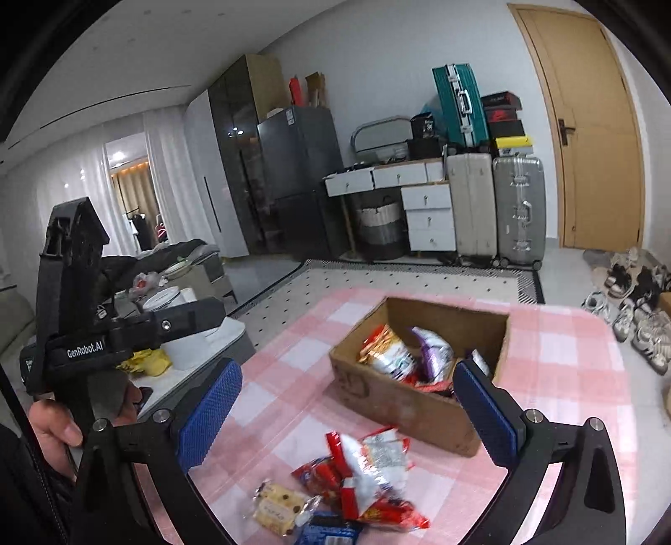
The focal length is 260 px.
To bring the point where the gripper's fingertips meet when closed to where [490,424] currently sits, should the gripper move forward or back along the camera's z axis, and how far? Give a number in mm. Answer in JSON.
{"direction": "back", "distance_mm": 57}

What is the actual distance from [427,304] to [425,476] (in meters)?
0.27

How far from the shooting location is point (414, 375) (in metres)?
0.39

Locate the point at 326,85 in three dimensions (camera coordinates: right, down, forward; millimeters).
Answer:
(-240, -2302, 2208)

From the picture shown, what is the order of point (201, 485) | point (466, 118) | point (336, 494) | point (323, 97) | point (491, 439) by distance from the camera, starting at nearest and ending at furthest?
point (491, 439) < point (336, 494) < point (201, 485) < point (466, 118) < point (323, 97)

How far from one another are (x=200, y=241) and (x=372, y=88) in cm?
228.4

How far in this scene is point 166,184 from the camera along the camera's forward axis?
290.8 cm

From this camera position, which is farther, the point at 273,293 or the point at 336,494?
the point at 273,293

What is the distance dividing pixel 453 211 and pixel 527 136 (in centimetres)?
93.0

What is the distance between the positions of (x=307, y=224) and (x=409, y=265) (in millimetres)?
1154

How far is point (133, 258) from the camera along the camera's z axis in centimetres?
167.2

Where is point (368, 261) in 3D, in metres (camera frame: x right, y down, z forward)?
(0.206, -0.284, 2.555)

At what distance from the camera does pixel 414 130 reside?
177.6cm

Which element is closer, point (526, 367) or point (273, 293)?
point (526, 367)

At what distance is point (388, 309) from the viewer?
1.527 feet

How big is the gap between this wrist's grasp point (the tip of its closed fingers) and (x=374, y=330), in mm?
309

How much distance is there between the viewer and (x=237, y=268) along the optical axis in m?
3.43

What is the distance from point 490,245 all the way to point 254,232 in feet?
9.09

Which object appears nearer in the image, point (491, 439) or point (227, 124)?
point (491, 439)

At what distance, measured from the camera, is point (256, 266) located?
3.28 meters

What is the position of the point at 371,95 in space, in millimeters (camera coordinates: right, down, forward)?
(244, -1975, 2061)

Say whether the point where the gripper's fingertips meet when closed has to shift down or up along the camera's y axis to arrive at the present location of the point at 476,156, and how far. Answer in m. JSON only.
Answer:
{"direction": "up", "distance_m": 1.036}

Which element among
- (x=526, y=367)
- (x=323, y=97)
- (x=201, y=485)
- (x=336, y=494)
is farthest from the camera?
(x=323, y=97)

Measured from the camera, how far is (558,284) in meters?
1.40

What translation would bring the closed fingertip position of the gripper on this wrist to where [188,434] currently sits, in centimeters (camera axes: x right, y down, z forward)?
(-5.2, 1.0, -6.8)

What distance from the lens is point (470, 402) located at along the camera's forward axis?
0.299ft

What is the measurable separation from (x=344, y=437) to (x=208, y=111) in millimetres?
3910
